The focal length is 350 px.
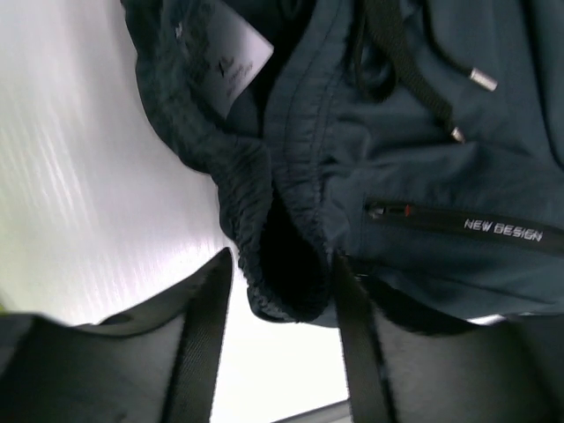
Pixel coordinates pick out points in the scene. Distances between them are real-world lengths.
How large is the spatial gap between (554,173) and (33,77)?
0.806ft

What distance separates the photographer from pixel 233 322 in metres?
0.199

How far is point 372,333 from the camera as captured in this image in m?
0.079

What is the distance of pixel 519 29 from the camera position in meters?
0.180

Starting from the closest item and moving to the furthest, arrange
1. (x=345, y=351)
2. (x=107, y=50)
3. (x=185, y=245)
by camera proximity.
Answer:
(x=345, y=351), (x=107, y=50), (x=185, y=245)

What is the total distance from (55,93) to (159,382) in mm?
136

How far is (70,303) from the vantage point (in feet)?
0.553

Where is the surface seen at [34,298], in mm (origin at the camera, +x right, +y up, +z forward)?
(-120, -40, 163)

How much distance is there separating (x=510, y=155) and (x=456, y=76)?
1.94 inches

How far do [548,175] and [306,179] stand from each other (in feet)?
0.400

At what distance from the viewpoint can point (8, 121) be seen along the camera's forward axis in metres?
0.141

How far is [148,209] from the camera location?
167mm

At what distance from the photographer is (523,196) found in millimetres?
163

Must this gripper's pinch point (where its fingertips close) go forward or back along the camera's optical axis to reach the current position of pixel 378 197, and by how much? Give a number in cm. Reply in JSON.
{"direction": "forward", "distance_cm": 3.2}

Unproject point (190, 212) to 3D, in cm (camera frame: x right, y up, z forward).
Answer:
(-4.7, 0.1, 17.4)

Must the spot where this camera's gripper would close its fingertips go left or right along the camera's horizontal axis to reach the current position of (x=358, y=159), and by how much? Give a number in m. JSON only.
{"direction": "right", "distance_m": 0.039}

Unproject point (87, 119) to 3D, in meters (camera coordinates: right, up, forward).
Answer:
(-0.086, 0.042, 0.149)

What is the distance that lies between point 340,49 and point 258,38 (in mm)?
35

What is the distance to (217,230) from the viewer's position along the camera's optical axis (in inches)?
7.09

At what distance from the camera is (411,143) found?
17.6 centimetres

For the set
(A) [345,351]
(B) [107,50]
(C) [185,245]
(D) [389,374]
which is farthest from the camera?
(C) [185,245]

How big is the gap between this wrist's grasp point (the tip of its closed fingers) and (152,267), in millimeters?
71

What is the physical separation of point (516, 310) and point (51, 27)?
240mm

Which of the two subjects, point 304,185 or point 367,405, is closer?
point 367,405

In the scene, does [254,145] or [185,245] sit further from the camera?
[185,245]

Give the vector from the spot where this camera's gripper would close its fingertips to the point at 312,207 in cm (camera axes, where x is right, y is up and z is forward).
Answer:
(1.5, 2.1, 0.9)

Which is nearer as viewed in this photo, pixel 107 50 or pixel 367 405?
pixel 367 405
